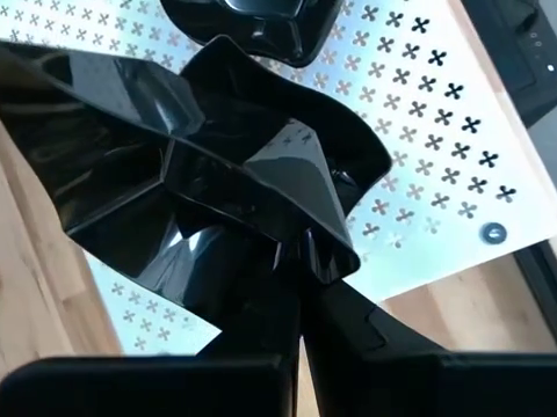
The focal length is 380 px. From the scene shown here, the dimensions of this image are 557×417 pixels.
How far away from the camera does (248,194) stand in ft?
0.31

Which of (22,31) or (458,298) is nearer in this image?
(22,31)

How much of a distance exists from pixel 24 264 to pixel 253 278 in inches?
15.30

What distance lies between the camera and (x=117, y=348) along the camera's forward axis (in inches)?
14.35

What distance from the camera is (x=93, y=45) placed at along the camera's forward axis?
0.651 feet

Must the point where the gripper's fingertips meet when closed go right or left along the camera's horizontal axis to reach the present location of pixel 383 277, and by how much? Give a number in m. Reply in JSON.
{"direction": "right", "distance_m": 0.040}

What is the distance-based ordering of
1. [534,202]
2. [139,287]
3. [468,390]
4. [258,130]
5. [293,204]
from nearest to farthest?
1. [468,390]
2. [293,204]
3. [258,130]
4. [534,202]
5. [139,287]

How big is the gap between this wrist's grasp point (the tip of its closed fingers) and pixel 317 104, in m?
0.06

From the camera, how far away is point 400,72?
16.5 centimetres

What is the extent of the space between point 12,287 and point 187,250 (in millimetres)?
393

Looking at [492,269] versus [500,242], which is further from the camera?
[492,269]

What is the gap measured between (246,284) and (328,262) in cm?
2.6

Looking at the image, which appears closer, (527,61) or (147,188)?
(147,188)

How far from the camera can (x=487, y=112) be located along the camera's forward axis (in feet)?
0.51

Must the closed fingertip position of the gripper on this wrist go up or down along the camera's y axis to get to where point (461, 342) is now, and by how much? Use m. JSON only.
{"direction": "down", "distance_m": 0.084}

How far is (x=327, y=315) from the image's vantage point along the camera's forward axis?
72mm

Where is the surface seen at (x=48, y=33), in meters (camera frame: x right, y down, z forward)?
(-0.130, -0.099, 0.205)

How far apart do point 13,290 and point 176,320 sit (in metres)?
0.31

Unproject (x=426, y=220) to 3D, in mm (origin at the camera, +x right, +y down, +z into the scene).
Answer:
(64, 5, 164)

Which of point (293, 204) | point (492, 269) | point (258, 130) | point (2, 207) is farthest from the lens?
point (2, 207)

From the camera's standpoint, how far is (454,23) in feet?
0.52

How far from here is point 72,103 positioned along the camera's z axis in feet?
0.30

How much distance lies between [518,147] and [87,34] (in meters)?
0.22

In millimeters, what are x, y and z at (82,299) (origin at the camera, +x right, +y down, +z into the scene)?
(-198, 92, 372)

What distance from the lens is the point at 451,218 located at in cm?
16.2

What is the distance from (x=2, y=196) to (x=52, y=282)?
0.358 feet

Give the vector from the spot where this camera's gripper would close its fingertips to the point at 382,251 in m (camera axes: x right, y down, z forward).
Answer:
(0.039, 0.001, 0.059)
